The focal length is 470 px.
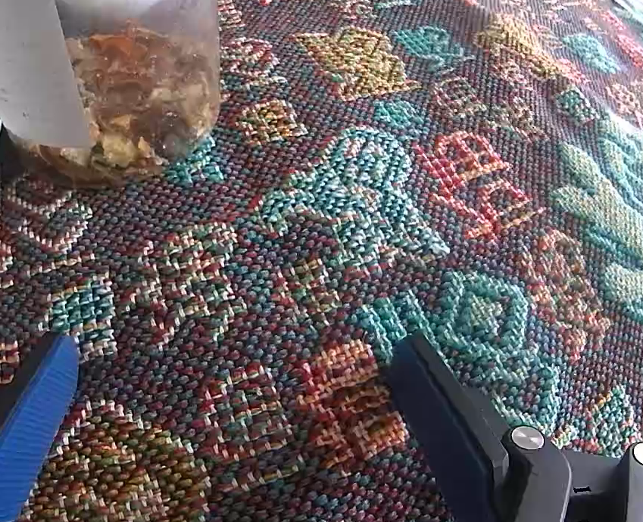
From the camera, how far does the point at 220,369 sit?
0.118 meters

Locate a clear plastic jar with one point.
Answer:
(99, 4)

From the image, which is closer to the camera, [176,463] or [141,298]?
[176,463]

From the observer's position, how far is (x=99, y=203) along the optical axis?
138 mm

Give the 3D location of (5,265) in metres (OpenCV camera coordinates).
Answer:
(-0.097, 0.003, 0.121)

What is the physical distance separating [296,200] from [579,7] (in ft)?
1.007

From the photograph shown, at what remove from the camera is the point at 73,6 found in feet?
0.283

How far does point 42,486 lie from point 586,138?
24.4cm

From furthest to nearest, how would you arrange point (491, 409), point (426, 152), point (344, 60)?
point (344, 60)
point (426, 152)
point (491, 409)

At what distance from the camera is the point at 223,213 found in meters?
0.142

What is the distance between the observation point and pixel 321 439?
0.370 feet

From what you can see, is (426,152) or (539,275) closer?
(539,275)

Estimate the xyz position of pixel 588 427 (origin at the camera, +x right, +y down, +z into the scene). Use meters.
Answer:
(0.085, 0.052, 0.122)

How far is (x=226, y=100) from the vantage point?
16.9 cm

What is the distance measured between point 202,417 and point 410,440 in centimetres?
5.4

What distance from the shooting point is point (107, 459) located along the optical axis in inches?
3.94

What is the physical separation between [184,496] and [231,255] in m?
0.069

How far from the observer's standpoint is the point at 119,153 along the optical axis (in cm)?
13.3
